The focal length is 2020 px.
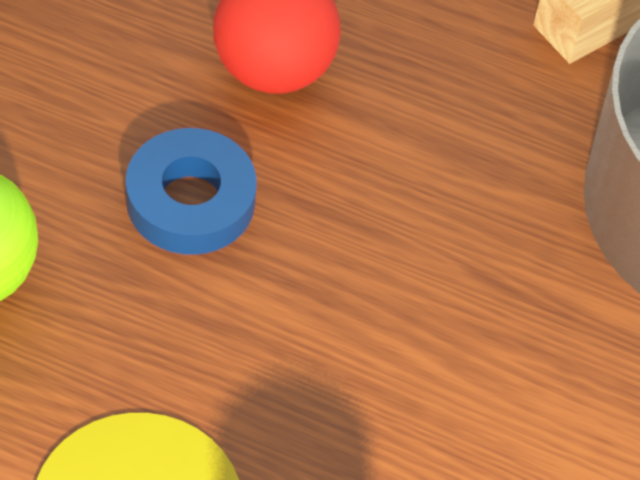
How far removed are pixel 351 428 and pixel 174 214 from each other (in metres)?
0.150

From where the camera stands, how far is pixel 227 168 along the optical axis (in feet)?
3.595

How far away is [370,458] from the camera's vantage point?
3.369 ft

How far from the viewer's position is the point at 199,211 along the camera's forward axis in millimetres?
1079

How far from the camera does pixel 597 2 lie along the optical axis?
115.2cm

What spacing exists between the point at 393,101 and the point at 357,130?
0.030m

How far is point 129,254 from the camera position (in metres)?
1.083

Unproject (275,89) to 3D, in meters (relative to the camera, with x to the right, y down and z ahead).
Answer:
(-0.025, -0.084, 1.124)

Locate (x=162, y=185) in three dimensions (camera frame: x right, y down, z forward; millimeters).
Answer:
(-86, -30, 1099)

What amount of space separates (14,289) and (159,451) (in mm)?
113

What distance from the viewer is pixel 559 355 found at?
42.08 inches

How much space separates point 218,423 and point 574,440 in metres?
0.183

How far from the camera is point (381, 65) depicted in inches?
45.94

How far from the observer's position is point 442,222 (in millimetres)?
1110

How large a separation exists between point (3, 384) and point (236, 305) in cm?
12.9

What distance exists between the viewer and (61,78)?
114.5 centimetres

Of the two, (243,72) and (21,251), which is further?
(243,72)

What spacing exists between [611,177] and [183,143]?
0.232 m

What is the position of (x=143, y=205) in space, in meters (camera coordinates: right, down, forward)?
(-0.094, -0.018, 1.078)
